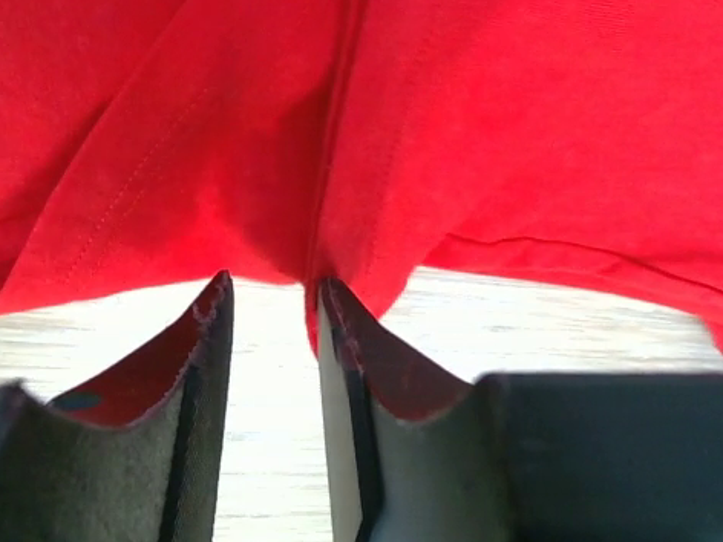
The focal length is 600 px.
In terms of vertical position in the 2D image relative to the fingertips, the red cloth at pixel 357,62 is further up.
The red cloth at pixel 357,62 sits 2in from the gripper's fingertips.
